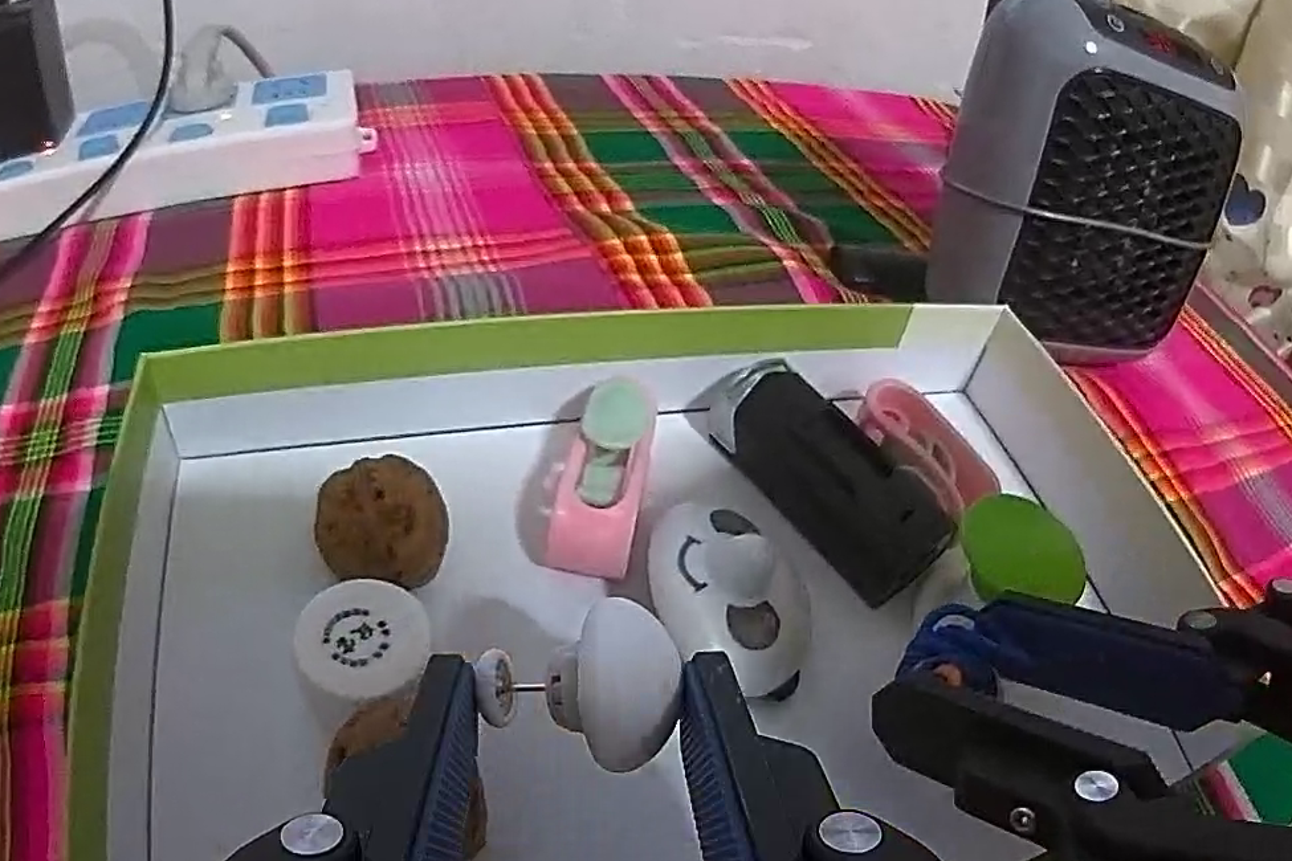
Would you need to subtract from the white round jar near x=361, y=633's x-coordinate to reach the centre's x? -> No
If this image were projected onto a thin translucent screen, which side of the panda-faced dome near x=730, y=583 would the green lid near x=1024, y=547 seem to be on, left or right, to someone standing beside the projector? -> Right
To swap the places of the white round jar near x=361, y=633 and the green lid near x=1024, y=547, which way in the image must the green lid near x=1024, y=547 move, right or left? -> Left
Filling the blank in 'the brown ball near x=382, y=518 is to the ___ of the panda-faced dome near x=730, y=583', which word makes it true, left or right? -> Left
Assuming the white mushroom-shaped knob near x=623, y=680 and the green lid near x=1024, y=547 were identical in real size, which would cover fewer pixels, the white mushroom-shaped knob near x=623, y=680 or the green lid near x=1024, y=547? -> The green lid
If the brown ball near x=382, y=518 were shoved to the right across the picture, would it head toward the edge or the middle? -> The middle
